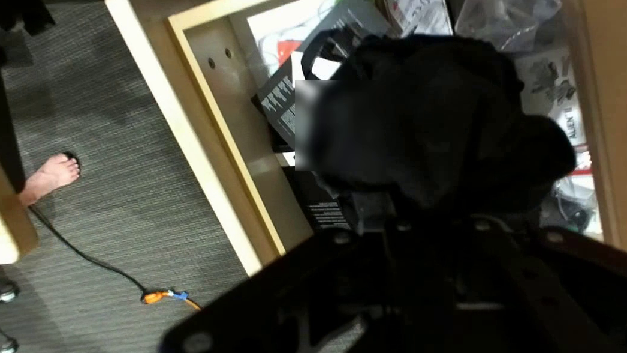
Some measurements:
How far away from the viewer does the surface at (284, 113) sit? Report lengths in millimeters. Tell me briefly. 413 mm, roughly.
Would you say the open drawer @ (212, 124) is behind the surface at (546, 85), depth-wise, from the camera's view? Yes
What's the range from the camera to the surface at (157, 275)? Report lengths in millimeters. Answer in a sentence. Its depth is about 1495 mm.
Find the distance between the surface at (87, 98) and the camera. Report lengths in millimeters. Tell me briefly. Around 1214 mm.
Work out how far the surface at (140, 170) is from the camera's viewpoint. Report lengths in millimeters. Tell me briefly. Close to 1294 mm.
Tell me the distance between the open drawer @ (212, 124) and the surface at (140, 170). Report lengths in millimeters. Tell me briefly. Just about 999 mm.
